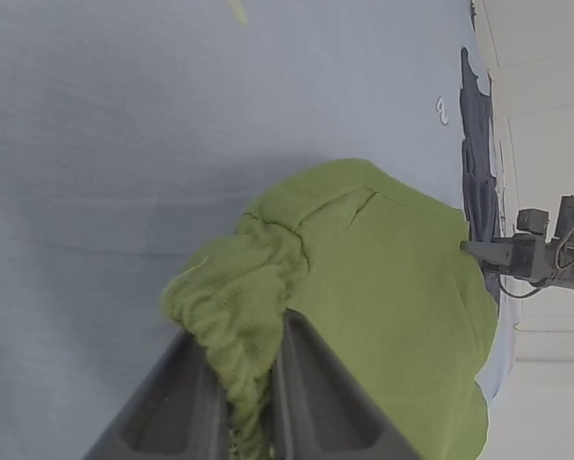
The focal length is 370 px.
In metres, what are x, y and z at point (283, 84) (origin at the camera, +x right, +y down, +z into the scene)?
(-0.001, -0.077, 0.192)

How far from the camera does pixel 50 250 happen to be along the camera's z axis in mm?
103

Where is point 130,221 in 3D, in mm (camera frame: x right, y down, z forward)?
(-54, -1, 125)

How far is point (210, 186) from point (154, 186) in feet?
0.09

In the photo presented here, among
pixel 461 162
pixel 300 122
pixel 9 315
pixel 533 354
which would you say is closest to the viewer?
pixel 9 315

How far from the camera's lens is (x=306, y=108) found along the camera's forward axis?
0.21m

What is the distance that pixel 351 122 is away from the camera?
253 mm

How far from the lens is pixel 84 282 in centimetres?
11.3

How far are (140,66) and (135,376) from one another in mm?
113

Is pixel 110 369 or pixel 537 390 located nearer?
pixel 110 369

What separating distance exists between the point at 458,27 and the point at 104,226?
2.596 feet

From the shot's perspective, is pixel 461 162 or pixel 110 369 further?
pixel 461 162

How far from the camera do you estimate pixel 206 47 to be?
5.79 inches

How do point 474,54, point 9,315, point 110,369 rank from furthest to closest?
point 474,54 > point 110,369 > point 9,315

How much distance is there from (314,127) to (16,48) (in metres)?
0.16

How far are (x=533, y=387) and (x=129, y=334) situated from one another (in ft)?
3.47

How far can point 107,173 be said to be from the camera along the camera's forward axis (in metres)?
0.12

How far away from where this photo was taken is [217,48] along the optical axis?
0.500 feet

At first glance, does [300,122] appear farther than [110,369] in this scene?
Yes

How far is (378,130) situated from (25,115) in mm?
256

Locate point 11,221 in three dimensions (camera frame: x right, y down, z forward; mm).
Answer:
(-78, 2, 93)

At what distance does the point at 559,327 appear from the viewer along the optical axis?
839 millimetres

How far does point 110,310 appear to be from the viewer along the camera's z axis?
0.12 m
